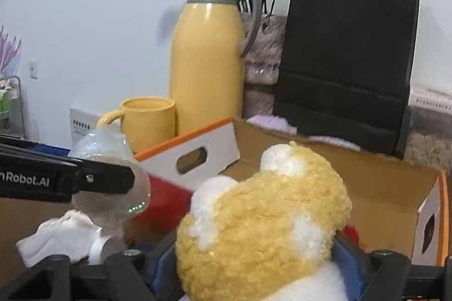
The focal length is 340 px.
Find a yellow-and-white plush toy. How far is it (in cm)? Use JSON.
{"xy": [254, 243], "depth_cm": 10.4}
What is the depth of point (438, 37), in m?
0.605
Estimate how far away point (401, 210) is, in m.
0.451
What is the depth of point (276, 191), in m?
0.119
